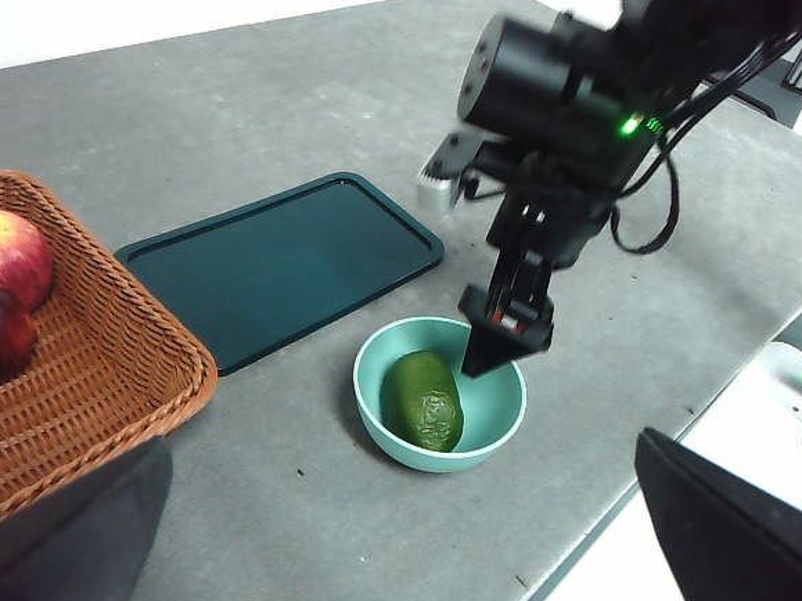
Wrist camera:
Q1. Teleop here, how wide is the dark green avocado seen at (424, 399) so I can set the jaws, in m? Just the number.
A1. 0.048

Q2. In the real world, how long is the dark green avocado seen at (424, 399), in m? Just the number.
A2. 0.074

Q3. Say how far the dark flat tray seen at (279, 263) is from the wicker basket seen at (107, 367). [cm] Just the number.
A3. 17.2

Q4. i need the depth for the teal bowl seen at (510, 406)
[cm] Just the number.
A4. 44.0

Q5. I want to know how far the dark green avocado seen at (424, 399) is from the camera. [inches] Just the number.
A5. 16.8

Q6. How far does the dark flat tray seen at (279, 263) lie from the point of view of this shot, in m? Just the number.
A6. 0.566

